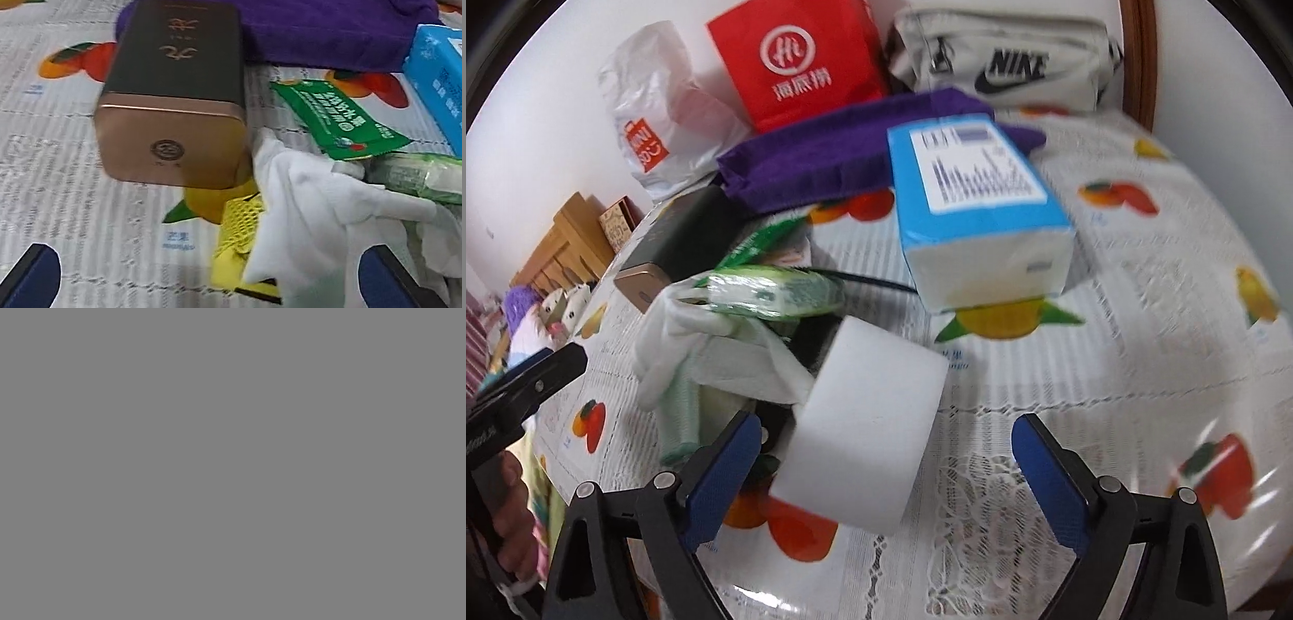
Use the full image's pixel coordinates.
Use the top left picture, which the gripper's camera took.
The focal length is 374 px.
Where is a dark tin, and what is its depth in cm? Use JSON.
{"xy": [178, 92], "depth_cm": 19.1}
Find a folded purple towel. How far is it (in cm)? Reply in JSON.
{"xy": [290, 7], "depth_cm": 38.3}
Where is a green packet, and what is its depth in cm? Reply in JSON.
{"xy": [338, 123], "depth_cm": 23.1}
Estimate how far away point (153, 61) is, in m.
0.207
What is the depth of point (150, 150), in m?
0.203
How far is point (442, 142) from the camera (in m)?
0.278
